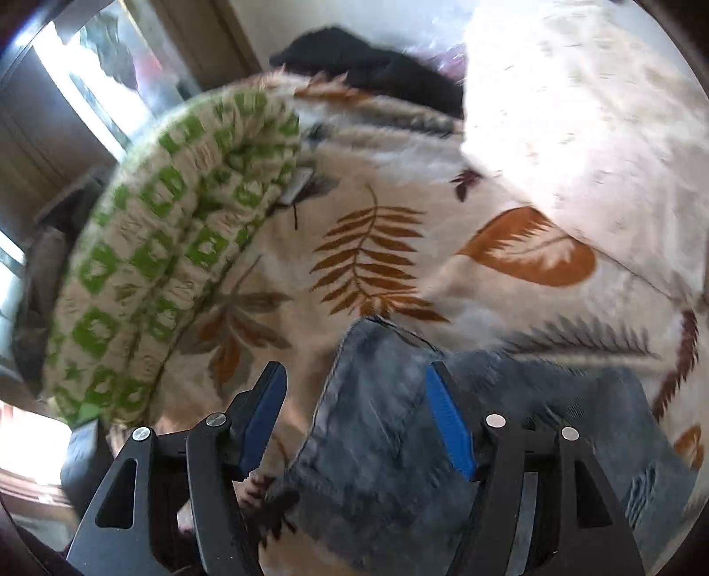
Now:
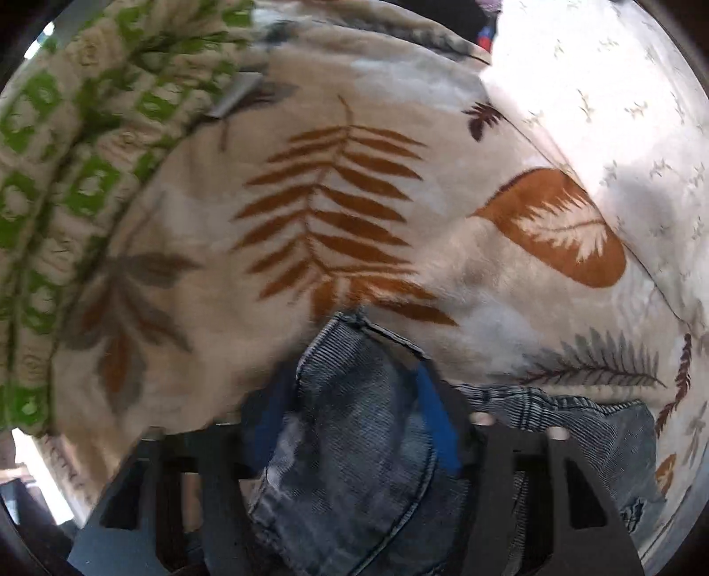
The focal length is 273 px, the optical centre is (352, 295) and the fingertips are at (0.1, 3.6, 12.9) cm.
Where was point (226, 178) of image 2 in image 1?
[301, 246]
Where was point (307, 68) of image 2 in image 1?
[342, 163]
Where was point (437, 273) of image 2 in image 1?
[432, 291]
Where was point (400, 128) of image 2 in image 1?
[408, 203]
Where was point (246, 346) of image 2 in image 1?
[323, 338]
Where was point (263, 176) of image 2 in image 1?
[325, 244]
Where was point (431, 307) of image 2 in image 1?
[429, 310]
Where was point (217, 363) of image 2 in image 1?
[306, 350]
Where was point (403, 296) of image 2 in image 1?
[411, 305]
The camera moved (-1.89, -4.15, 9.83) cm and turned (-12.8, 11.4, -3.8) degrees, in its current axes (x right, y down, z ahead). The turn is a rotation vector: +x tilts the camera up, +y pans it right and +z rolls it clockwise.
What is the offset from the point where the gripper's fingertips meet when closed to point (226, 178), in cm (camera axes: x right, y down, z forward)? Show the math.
In image 1: (301, 246)
Lens distortion: too large to triangulate
Depth by eye ≈ 15.5 cm
Right of the camera ≈ -8.3 cm
Down from the camera ≈ -7.7 cm
From the fingertips = (right, down, depth) - fingertips = (-8.3, -7.7, 15.5) - (0.1, 3.6, 12.9) = (-8.4, -11.3, 2.6) cm
Between the fingers? no
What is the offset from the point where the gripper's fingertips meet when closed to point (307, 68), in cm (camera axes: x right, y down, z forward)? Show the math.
In image 1: (342, 163)
Lens distortion: too large to triangulate
Depth by eye ≈ 17.8 cm
Right of the camera ≈ -4.0 cm
Down from the camera ≈ -20.3 cm
From the fingertips = (right, down, depth) - fingertips = (-4.0, -20.3, 17.8) - (0.1, 3.6, 12.9) = (-4.1, -23.9, 4.9) cm
Between the fingers? no
